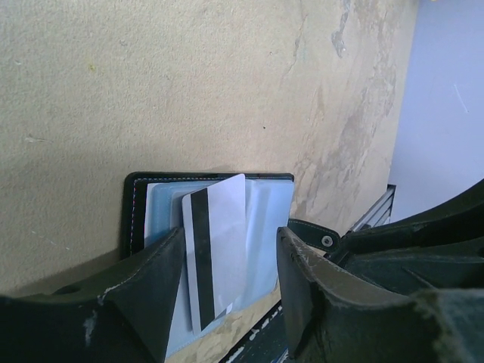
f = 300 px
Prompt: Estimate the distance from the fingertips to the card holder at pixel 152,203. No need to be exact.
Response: 4 centimetres in a straight line.

